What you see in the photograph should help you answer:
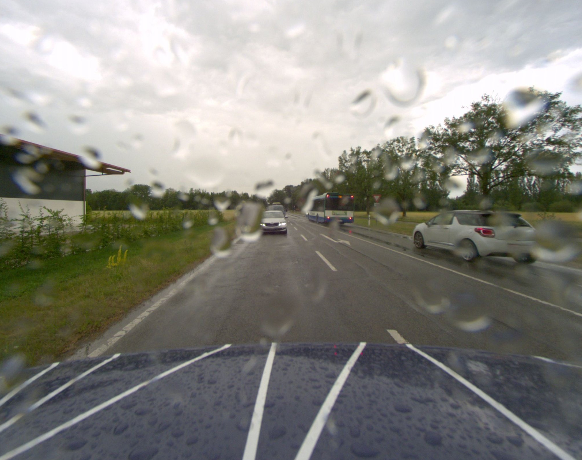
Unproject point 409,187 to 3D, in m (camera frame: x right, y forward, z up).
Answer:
(15.24, 34.93, 5.65)

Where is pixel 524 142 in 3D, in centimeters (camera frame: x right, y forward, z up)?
(1977, 2314, 750)

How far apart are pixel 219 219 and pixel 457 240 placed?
100ft

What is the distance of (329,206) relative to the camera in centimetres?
2130

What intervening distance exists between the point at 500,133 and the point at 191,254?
24.0 metres

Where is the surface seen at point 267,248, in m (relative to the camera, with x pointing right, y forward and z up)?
(-1.03, 11.03, -0.75)

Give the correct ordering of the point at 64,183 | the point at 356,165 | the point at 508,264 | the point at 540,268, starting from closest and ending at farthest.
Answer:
the point at 540,268 → the point at 508,264 → the point at 64,183 → the point at 356,165

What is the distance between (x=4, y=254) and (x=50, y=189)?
1042 inches

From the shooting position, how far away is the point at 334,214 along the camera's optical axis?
21.3 m

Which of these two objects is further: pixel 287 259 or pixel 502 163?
pixel 502 163

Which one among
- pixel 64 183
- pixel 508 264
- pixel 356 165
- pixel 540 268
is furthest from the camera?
pixel 356 165

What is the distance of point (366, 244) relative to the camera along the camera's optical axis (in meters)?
12.0

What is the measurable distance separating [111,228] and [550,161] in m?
27.9

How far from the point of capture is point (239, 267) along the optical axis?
761cm

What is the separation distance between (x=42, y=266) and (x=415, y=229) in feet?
73.4

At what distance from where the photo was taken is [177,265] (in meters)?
7.44

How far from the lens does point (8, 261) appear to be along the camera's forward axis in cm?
705

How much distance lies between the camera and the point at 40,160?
24.7 metres

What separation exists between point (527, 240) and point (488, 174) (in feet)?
67.5

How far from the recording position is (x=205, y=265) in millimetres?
7901

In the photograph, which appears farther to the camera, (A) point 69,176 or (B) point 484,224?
(A) point 69,176

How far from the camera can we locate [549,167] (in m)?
19.1

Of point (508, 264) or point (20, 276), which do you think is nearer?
point (508, 264)
